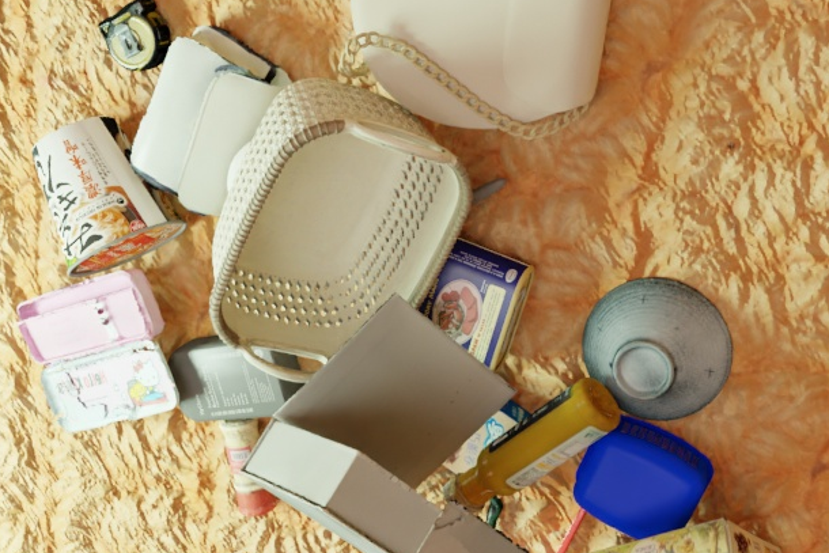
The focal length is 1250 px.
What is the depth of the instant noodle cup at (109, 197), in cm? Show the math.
Edges: (86, 119), (130, 260)
Real size ≈ 14.4 cm
Size in the image = √((130 - 86)² + (260 - 119)²) = 148 px
Depth = focal length · real size / size in the image = 1250 · 14.4 / 148 = 121.6 cm
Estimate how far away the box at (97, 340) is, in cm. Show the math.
Edges: (81, 281), (118, 422)
Real size ≈ 15.2 cm
Size in the image = √((118 - 81)² + (422 - 281)²) = 146 px
Depth = focal length · real size / size in the image = 1250 · 15.2 / 146 = 130.1 cm
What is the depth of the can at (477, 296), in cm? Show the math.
Edges: (521, 260), (476, 359)
Real size ≈ 10.0 cm
Size in the image = √((521 - 476)² + (359 - 260)²) = 109 px
Depth = focal length · real size / size in the image = 1250 · 10.0 / 109 = 114.7 cm
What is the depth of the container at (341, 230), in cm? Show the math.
Edges: (412, 115), (247, 360)
Real size ≈ 25.4 cm
Size in the image = √((412 - 247)² + (360 - 115)²) = 295 px
Depth = focal length · real size / size in the image = 1250 · 25.4 / 295 = 107.6 cm
